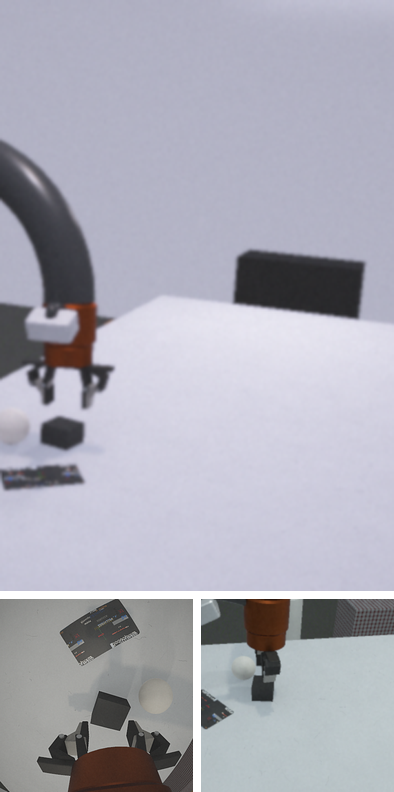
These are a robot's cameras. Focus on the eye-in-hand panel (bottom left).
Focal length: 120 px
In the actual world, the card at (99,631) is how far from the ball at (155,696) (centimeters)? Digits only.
9.8

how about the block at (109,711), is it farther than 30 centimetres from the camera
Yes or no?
no

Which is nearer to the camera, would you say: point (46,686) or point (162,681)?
point (162,681)

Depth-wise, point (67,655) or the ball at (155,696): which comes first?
ball at (155,696)

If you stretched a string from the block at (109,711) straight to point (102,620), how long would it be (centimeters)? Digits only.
11.0

